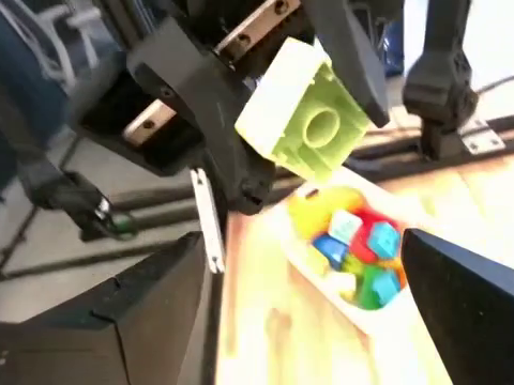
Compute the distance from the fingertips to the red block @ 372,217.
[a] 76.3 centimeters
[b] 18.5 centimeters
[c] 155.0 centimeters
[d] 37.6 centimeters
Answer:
d
